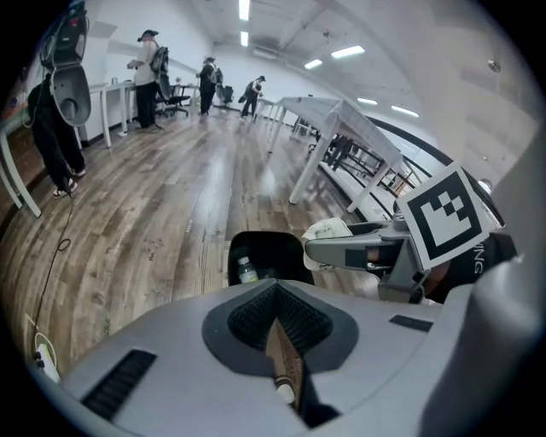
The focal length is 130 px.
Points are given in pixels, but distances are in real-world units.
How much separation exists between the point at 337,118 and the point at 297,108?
0.58m

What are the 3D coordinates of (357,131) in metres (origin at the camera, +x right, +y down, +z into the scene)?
(0.481, -0.500, 0.597)

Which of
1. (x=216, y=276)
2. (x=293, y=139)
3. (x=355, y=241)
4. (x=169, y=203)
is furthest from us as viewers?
(x=293, y=139)

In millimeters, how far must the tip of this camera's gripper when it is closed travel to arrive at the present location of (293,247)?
329

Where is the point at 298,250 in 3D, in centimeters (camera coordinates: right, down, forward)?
(7.6, 11.1, 41.6)

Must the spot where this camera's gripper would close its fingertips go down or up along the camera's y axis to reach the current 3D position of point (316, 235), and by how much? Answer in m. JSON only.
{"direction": "up", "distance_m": 0.027}

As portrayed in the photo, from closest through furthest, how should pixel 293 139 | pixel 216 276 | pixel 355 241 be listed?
pixel 355 241 < pixel 216 276 < pixel 293 139

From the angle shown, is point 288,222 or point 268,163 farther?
point 268,163

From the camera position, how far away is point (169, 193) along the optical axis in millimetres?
675

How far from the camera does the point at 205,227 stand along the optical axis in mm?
618

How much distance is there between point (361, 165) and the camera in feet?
4.43

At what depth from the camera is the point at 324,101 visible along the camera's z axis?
1.931 ft

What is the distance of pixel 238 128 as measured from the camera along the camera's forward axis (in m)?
2.24

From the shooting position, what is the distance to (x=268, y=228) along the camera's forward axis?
752mm

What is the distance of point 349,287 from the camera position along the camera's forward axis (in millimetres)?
635

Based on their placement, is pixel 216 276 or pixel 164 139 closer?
pixel 216 276

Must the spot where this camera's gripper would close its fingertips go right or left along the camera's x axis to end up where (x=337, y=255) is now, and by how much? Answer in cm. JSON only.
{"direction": "right", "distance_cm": 6.3}

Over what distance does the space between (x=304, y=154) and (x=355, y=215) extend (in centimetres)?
158.9

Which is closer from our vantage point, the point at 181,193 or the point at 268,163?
the point at 181,193

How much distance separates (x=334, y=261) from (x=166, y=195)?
91.9cm

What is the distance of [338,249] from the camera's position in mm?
136

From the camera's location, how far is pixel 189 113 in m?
2.40

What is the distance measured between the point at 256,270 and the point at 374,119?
6.419 ft

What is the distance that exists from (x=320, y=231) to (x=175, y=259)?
588 millimetres

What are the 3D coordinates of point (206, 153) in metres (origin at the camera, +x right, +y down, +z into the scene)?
(-0.699, -0.653, 1.161)

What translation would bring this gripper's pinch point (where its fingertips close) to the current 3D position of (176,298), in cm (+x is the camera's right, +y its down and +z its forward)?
(-37.9, 25.3, 25.8)

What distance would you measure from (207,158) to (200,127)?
1.28 m
